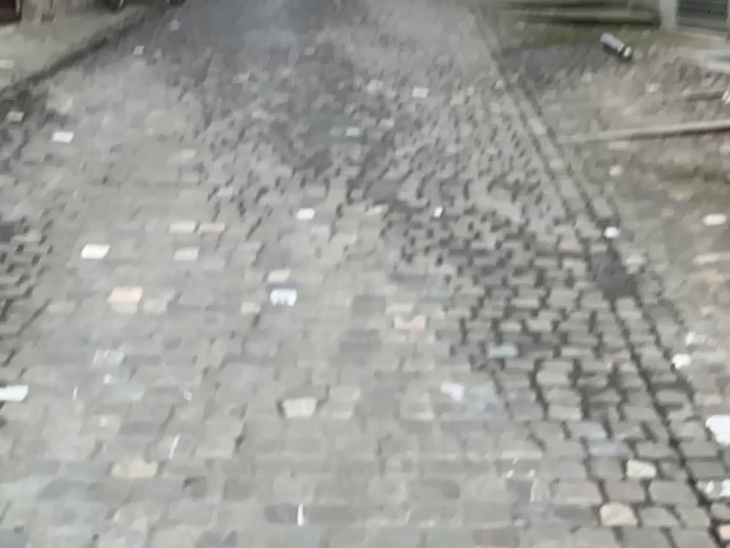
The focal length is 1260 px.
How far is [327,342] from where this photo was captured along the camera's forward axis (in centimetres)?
366

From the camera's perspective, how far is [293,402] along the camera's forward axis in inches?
130

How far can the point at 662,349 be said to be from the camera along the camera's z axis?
365 centimetres

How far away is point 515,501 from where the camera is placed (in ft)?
9.28

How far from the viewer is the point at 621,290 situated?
4.11 m

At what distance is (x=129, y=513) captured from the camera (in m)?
2.77

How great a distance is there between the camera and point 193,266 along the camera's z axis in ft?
14.0

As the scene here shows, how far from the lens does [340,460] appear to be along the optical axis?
300 centimetres

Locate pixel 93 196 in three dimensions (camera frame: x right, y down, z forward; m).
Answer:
(-1.07, -0.31, 5.08)

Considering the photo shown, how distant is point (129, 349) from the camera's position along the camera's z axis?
11.8 feet
